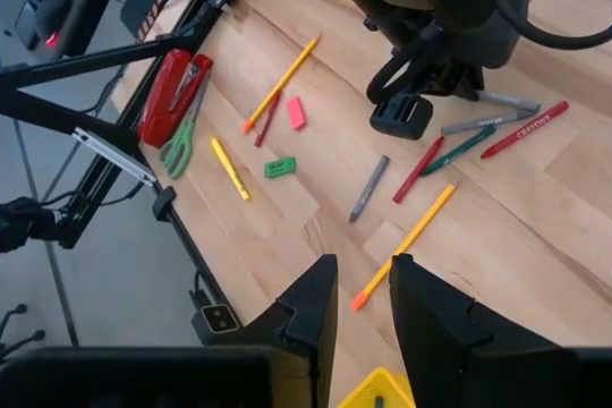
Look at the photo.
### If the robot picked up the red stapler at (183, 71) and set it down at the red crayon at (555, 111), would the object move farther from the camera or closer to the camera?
closer

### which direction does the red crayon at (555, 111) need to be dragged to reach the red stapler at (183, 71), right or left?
left

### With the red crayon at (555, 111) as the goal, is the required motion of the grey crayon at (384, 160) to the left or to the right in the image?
right

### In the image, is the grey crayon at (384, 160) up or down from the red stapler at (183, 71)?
down

